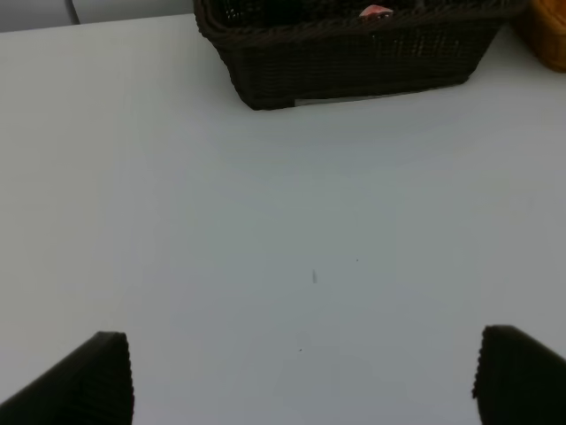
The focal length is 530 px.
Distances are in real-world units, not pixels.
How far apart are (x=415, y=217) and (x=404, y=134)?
0.106 meters

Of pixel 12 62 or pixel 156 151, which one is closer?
pixel 156 151

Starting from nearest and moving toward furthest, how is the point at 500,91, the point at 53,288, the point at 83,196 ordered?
1. the point at 53,288
2. the point at 83,196
3. the point at 500,91

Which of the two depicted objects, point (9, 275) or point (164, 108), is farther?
point (164, 108)

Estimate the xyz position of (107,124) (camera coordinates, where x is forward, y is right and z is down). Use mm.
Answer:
(564, -188, -95)

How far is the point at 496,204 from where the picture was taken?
0.480m

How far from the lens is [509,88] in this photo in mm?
575

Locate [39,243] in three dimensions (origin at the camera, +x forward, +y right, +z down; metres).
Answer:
(0.468, -0.215, 0.024)

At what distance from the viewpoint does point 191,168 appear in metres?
0.521

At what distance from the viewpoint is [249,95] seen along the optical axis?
0.548 m

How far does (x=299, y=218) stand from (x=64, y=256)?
0.668ft

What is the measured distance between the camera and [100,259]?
456mm

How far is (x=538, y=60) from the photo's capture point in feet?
1.968

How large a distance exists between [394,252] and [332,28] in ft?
0.659

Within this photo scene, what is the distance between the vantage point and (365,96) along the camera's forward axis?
0.573 m

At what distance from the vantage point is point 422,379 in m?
0.384

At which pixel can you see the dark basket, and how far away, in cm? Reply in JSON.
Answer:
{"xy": [354, 53], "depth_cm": 51.0}

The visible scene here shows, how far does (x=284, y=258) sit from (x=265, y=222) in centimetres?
4.3
